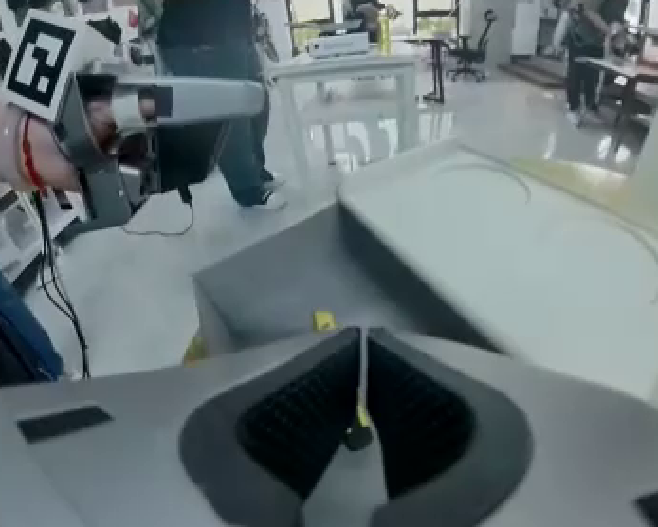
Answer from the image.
Input: Any box in view? (Y/N)
Output: Y
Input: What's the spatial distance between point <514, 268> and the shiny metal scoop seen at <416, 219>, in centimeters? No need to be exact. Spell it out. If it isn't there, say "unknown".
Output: unknown
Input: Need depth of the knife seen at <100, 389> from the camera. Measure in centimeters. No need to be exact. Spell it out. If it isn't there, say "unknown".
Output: unknown
